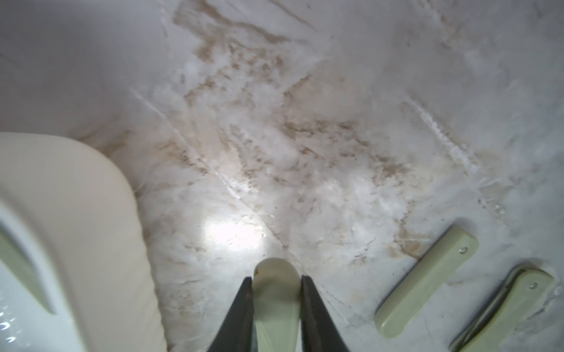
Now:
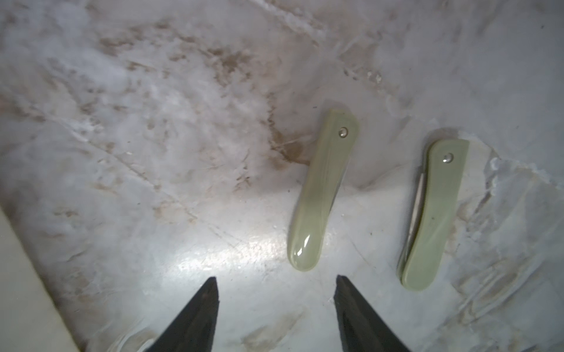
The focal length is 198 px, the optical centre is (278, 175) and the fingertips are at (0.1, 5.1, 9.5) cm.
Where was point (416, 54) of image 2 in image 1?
[541, 202]
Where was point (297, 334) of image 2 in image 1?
out of view
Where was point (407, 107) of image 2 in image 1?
[514, 237]
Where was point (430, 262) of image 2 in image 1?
[480, 350]
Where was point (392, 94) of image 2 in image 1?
[507, 225]
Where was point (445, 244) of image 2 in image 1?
[500, 341]
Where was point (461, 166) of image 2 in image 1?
[539, 293]
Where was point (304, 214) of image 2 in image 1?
[405, 298]
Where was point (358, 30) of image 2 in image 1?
[504, 172]
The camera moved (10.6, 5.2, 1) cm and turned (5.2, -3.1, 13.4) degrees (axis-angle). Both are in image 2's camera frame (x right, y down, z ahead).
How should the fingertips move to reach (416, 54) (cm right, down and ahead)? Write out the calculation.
Same point in image 1: (541, 202)
Lens distortion: small
With the camera's turn undone = (541, 202) rotated by (-5.2, 3.1, -13.4) degrees = (575, 155)
Parallax in x = 575 - 416 = 159 px
Pixels from centre = 575 - 278 = 297 px
Depth = (focal length · move right - pixels from centre · move ahead) / parallax = (198 · 10.6 - 297 · 1) / 159 = (2098.8 - 297) / 159 = 1801.8 / 159 = 11.3 cm
Right of the camera ≈ 7.9 cm
Down from the camera ≈ -6.5 cm
Offset = (right, down, depth) - fingertips = (7.9, -6.5, 11.3) - (0.1, 5.1, 9.5) = (7.8, -11.6, 1.8) cm
Between the fingers? no
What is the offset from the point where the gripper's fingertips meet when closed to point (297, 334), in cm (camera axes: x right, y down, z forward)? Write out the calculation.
Same point in image 1: out of view, so can't triangulate
Depth ≈ 15.9 cm
Right of the camera ≈ 1.5 cm
Down from the camera ≈ 12.0 cm
Offset = (right, down, depth) - fingertips = (1.5, 12.0, 15.9) - (0.1, 5.1, 9.5) = (1.4, 6.9, 6.4) cm
Between the fingers? no
